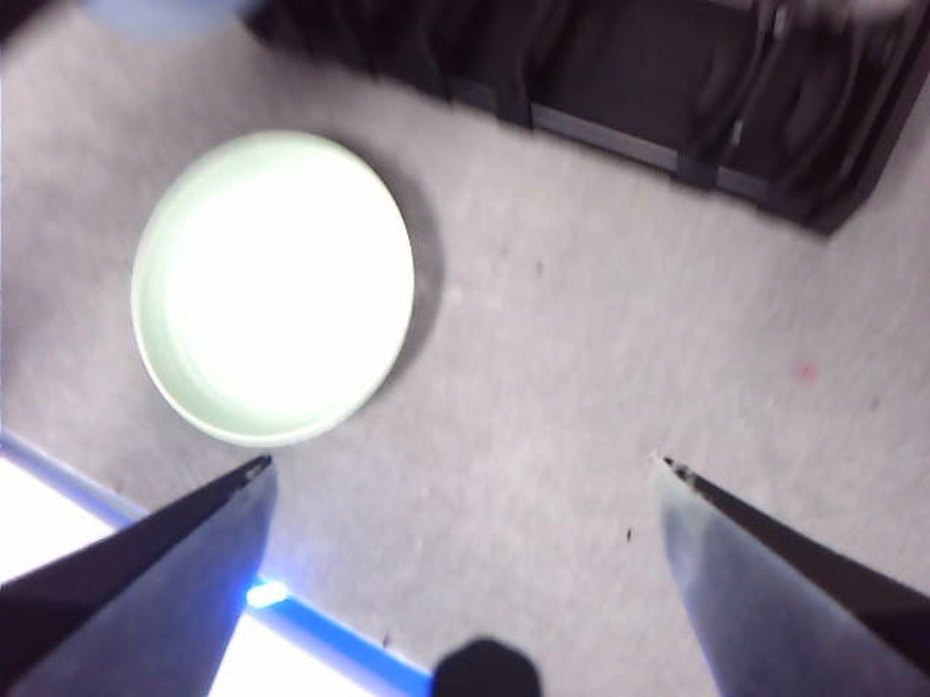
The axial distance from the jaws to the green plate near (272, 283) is 31.7cm.
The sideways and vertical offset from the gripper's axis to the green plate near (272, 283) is 13.8cm left and 4.9cm down.
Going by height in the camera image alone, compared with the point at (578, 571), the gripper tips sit higher.
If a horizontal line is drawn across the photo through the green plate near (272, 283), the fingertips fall below it.
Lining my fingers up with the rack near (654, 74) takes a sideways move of 10.6cm right.
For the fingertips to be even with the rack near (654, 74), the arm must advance 30.4cm.
